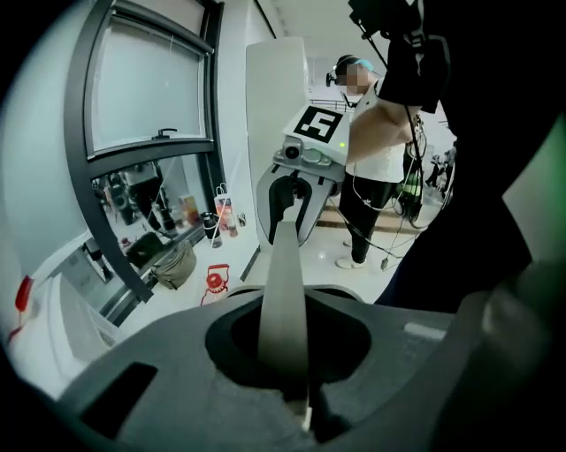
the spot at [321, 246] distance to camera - 1505 mm
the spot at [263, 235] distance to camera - 1304 mm
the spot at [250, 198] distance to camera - 1112 mm
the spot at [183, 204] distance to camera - 1000 mm
